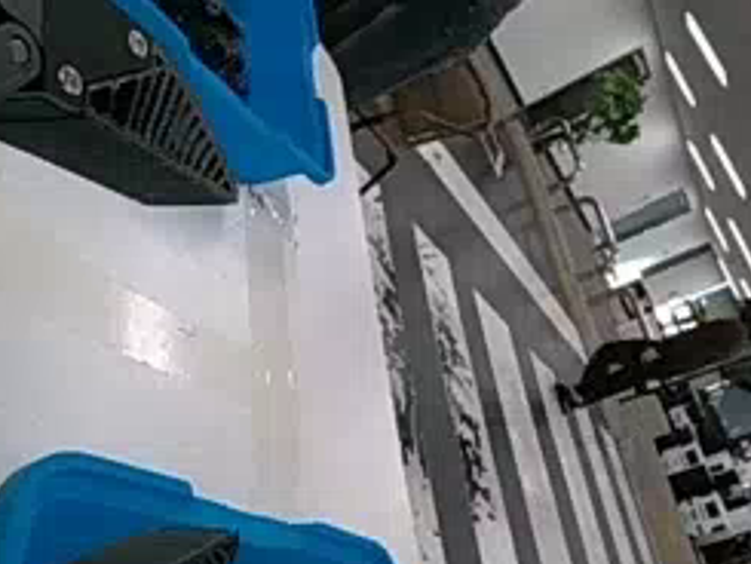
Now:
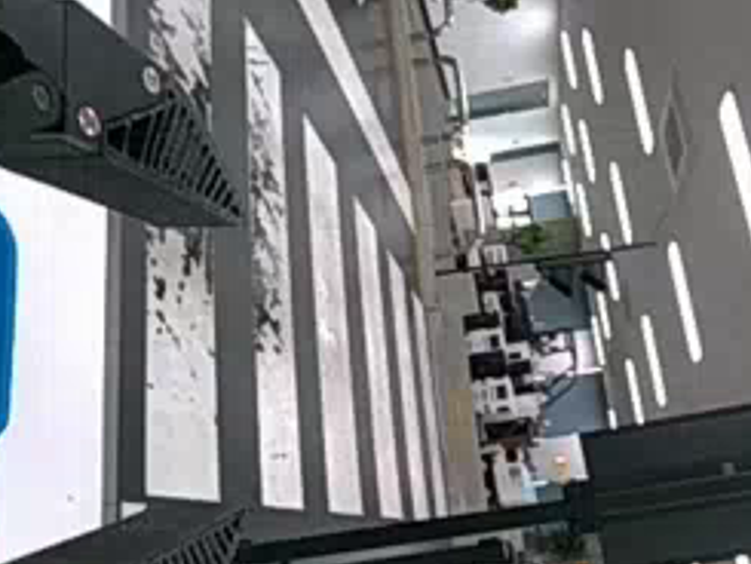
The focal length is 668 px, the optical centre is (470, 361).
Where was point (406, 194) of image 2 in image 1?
[573, 333]
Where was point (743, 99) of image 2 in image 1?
out of view
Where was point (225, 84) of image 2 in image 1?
[407, 285]
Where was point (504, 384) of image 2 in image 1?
[713, 501]
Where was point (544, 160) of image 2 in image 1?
[698, 263]
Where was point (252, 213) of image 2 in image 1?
[447, 391]
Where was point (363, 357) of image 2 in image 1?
[568, 504]
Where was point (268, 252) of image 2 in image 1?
[467, 424]
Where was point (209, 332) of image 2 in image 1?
[432, 514]
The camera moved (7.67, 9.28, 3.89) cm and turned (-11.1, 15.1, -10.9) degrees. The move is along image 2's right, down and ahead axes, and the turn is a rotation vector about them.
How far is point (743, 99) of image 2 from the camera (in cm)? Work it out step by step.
Same point in image 1: out of view, so can't triangulate
Depth by eye ≈ 438.4 cm
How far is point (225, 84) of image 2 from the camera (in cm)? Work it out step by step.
Same point in image 1: (407, 285)
Lens distortion: small
Without the rotation = (407, 285) rotated by (11.1, -15.1, 10.9) degrees = (245, 110)
Shift in y = 110 - 84 = 26 px
Pixels from centre = 110 - 361 = -251 px
Depth = (focal length × move down - pixels from centre × move ahead) / shift = (668 × 9.28 - (-251) × 3.89) / 26 = (6199.04 - (-976.39)) / 26 = 7175.43 / 26 = 276.0 cm
